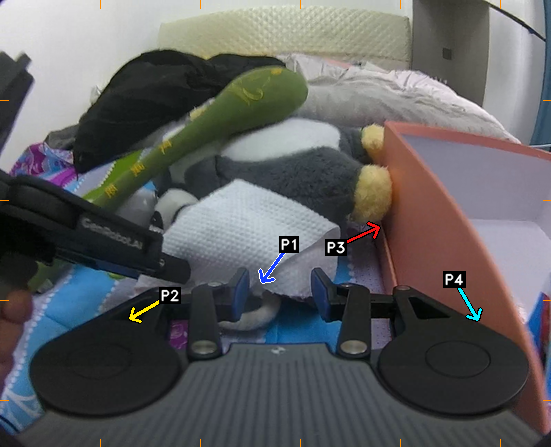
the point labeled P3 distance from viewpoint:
0.242m
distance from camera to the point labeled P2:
0.071m
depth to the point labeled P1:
0.178m
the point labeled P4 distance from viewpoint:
0.071m
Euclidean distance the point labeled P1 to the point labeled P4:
0.139m
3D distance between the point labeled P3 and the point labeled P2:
0.228m
